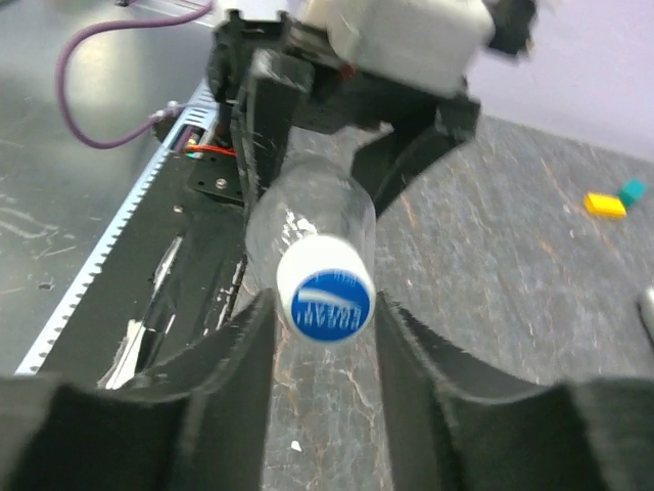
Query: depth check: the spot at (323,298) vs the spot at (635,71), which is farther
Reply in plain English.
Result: My answer is the spot at (635,71).
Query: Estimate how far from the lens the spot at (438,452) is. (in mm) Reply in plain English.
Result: About 60 millimeters.
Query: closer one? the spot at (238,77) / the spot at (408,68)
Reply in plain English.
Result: That's the spot at (408,68).
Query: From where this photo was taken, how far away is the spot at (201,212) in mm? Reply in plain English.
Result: The spot at (201,212) sits about 442 millimeters away.
